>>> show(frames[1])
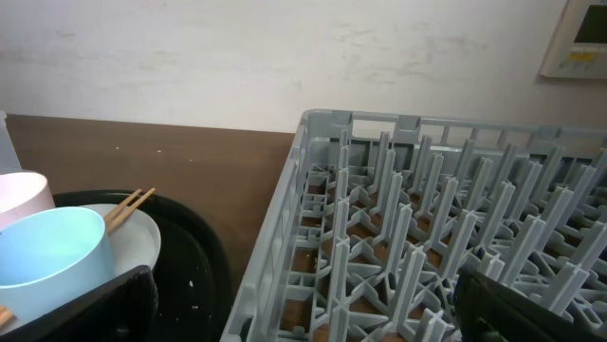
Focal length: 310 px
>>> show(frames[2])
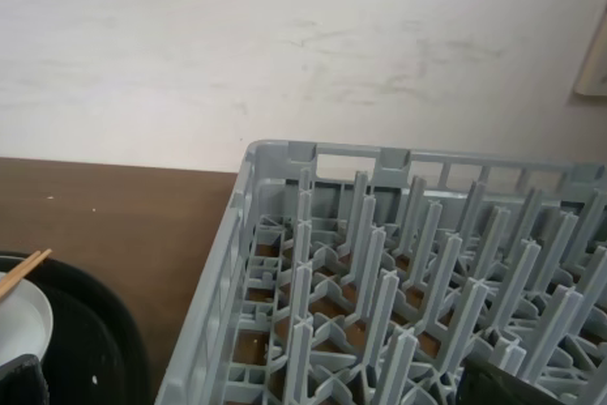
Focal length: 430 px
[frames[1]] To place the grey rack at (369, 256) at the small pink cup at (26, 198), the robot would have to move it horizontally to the left in the image.
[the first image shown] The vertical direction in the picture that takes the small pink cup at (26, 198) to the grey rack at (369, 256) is down.
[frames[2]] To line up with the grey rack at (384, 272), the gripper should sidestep right.
